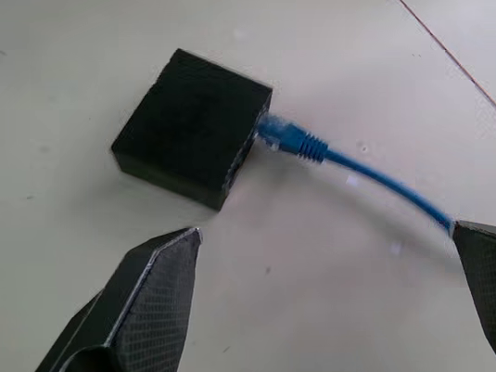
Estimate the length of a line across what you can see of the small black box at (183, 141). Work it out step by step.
True span ≈ 5.7 cm
Endpoints: (163, 187), (217, 65)
Span in pixels = √((217 − 163)² + (187 − 65)²) = 133 px
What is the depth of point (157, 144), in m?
0.138
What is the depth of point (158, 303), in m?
0.071
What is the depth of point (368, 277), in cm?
15.1
